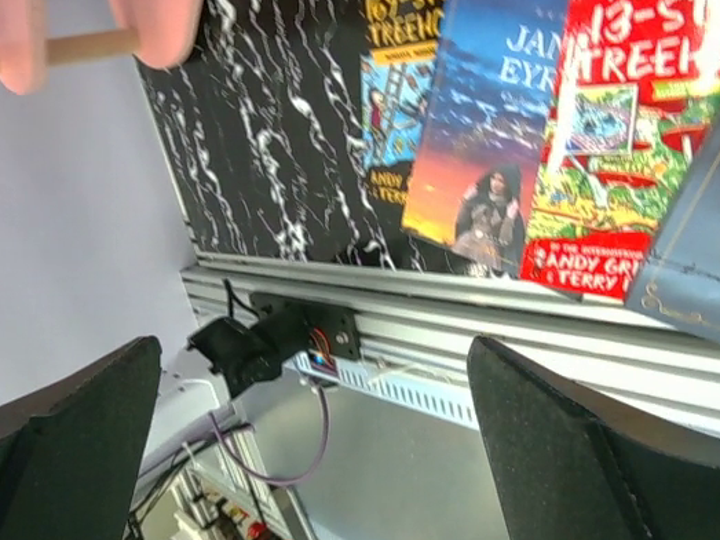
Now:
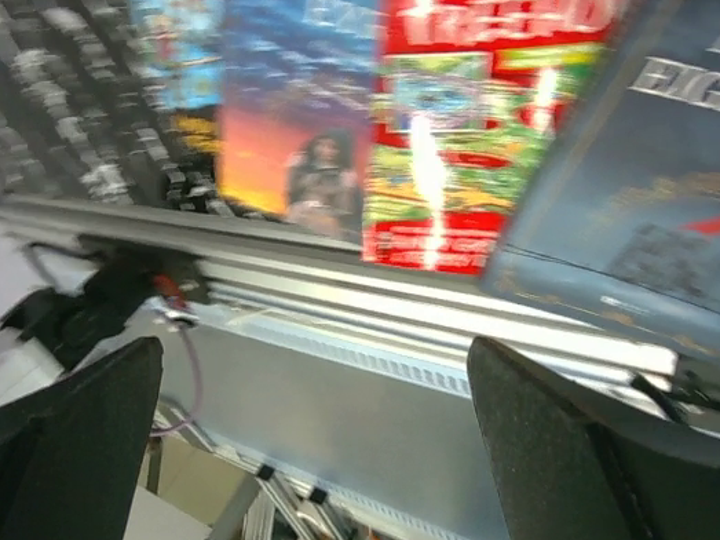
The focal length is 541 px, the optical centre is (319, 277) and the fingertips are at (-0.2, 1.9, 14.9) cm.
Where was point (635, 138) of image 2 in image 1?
out of view
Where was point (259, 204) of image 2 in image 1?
[432, 235]
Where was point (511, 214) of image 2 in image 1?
[655, 231]
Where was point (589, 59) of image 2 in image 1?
out of view
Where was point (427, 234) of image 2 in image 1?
[579, 254]
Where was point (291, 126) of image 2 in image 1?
[471, 163]
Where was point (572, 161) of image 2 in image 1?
[708, 173]
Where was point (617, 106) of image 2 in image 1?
out of view
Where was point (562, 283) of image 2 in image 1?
[707, 299]
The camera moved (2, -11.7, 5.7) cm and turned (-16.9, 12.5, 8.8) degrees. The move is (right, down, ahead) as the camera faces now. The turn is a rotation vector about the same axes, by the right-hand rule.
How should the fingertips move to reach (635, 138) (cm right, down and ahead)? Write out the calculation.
In image 1: out of view, so can't triangulate
Depth by eye: about 21.7 cm
Right of the camera = (x - centre x) * depth / focal length = (635 - 319) * 21.7 / 541 = 12.7 cm
Down from the camera = (y - centre y) * depth / focal length = (138 - 277) * 21.7 / 541 = -5.6 cm
Offset = (right, down, depth) - fingertips = (12.7, -5.6, 21.7) - (-0.2, 1.9, 14.9) = (12.9, -7.5, 6.8) cm
Would closing now pinch that exact spot? no
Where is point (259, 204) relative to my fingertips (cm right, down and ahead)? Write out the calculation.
In image 1: (432, 235)
Lens distortion: small
Without the rotation = (432, 235) rotated by (16.9, -12.5, -8.8) degrees = (295, 59)
Shift in y = 59 - 204 = -145 px
Pixels from centre = 59 - 277 = -218 px
Depth = (focal length * move down - pixels from centre * move ahead) / shift = (541 * (-11.7) - (-218) * 5.7) / (-145) = (-6329.7 - (-1242.6)) / (-145) = -5087.1 / (-145) = 35.1 cm
Right of the camera = (x - centre x) * depth / focal length = (259 - 319) * 35.1 / 541 = -3.9 cm
Down from the camera = (y - centre y) * depth / focal length = (204 - 277) * 35.1 / 541 = -4.7 cm
Offset = (right, down, depth) - fingertips = (-3.9, -4.7, 35.1) - (-0.2, 1.9, 14.9) = (-3.7, -6.6, 20.2) cm
Would closing now pinch that exact spot? no
